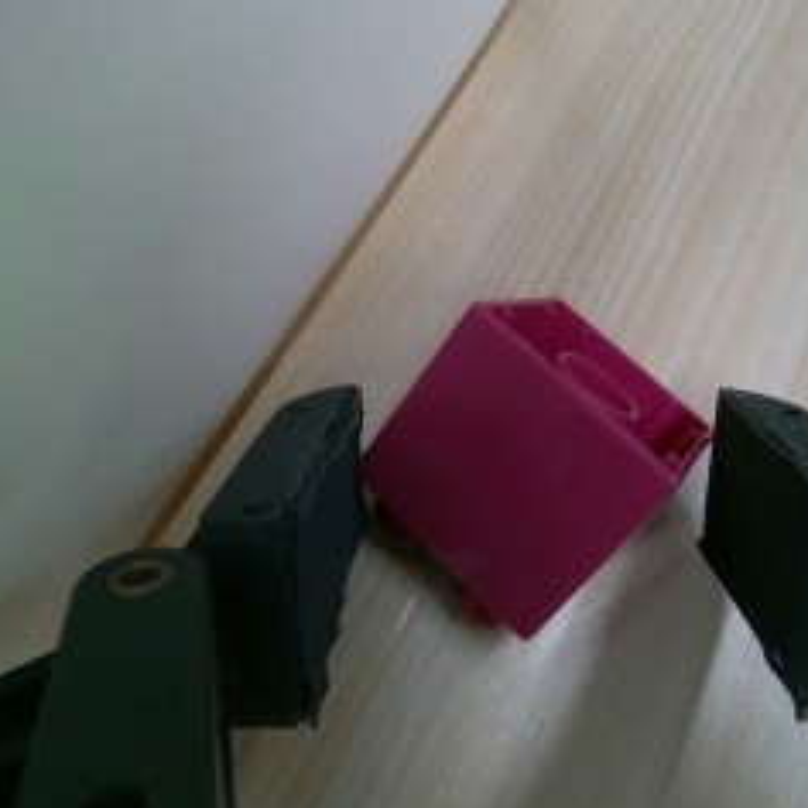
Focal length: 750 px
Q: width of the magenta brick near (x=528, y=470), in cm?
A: roughly 2.8 cm
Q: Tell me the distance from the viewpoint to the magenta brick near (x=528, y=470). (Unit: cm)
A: roughly 8.0 cm
